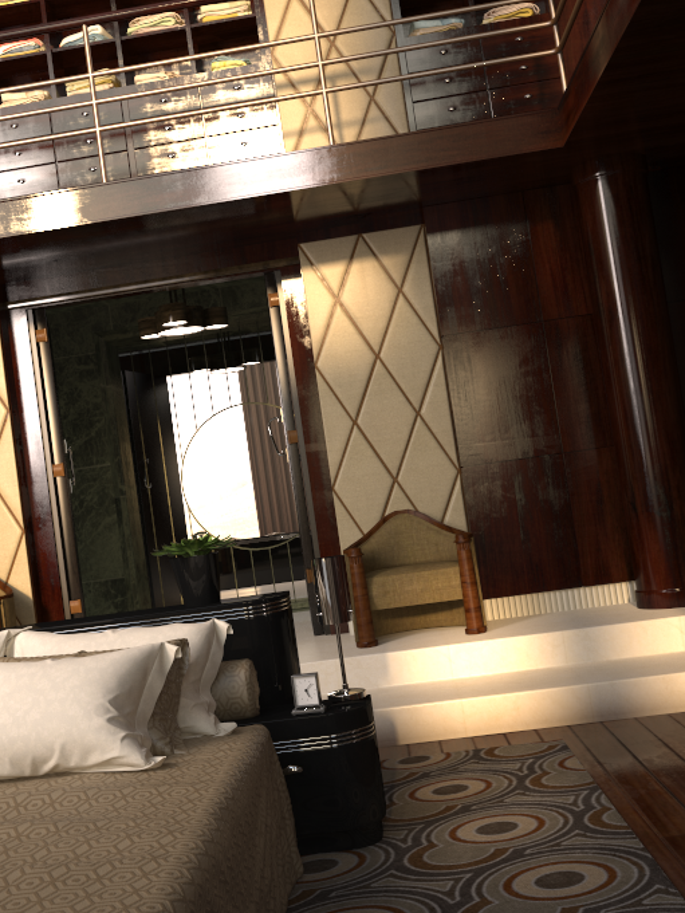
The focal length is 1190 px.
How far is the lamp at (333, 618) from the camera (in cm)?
326.2
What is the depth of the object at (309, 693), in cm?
314.0
